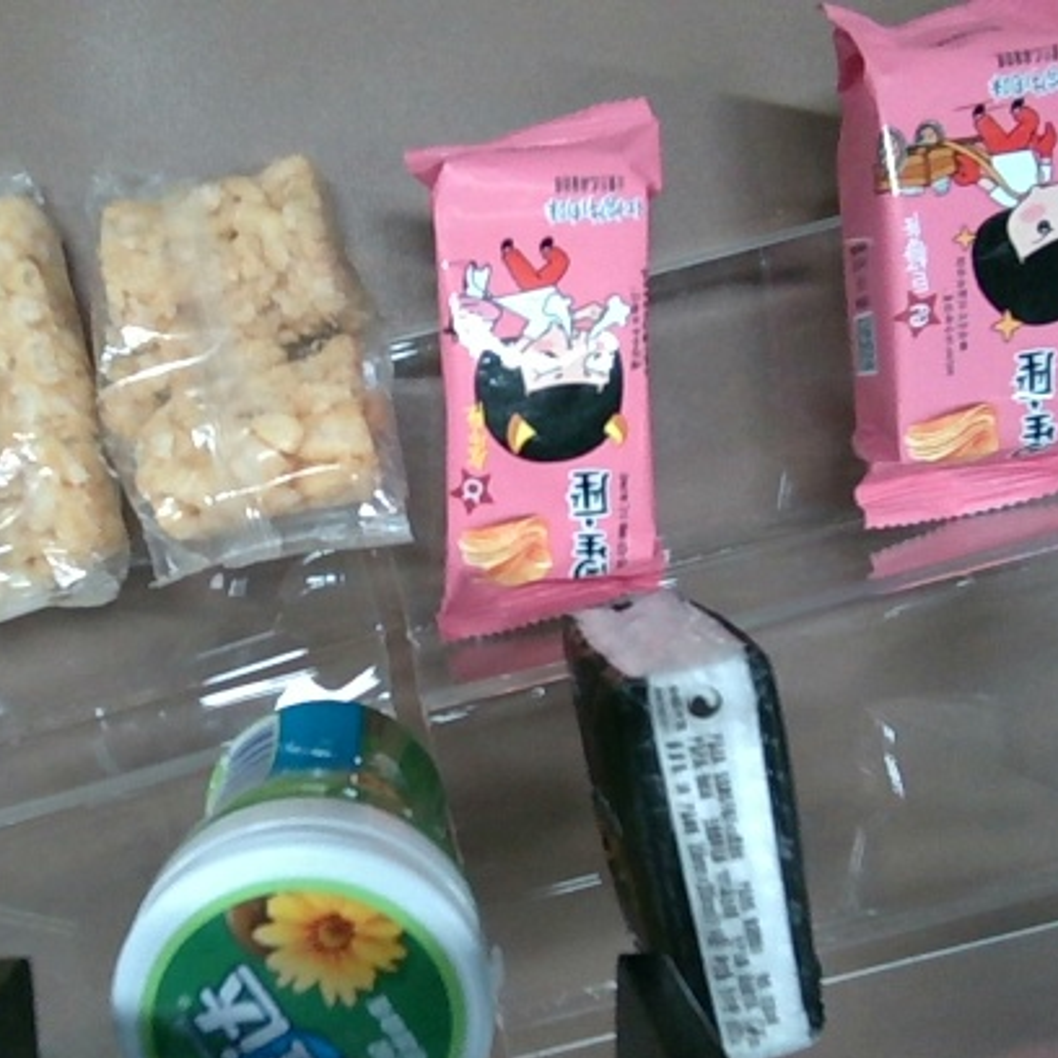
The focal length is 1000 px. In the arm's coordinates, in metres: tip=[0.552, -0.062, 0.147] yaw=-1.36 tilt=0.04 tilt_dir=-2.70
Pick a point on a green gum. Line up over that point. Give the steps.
Green gum: at (304, 984)
Spot straight below the gripper: (335, 966)
Offset right in the image ≈ -0.003 m
Offset up in the image ≈ 0.007 m
Image right, in the arm's axes = (cos(yaw), sin(yaw)) = (cos(-1.36), sin(-1.36)) = (0.209, -0.978)
Image up, in the arm's axes = (-sin(yaw), cos(yaw)) = (0.978, 0.209)
Move = offset right × image right + offset up × image up = -0.003 × (0.209, -0.978) + 0.007 × (0.978, 0.209) = (0.006, 0.004) m
New position = tip + move = (0.552, -0.062) + (0.006, 0.004) = (0.558, -0.058) m
Distance to move = √(0.006² + 0.004²) = 0.007 m
Lined up before the move (within 0.02 m)? 0.007 < 0.02, so yes
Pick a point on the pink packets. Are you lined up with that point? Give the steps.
Pink packets: at (553, 351)
Spot straight below the gripper: (335, 966)
Offset right in the image ≈ 0.047 m
Offset up in the image ≈ 0.100 m
Image right, in the arm's axes = (cos(yaw), sin(yaw)) = (cos(-1.36), sin(-1.36)) = (0.209, -0.978)
Image up, in the arm's axes = (-sin(yaw), cos(yaw)) = (0.978, 0.209)
Move = offset right × image right + offset up × image up = 0.047 × (0.209, -0.978) + 0.100 × (0.978, 0.209) = (0.108, -0.025) m
New position = tip + move = (0.552, -0.062) + (0.108, -0.025) = (0.660, -0.087) m
Distance to move = √(0.108² + (-0.025)²) = 0.111 m
Lined up (within 0.02 m)? 0.111 ≥ 0.02, so no
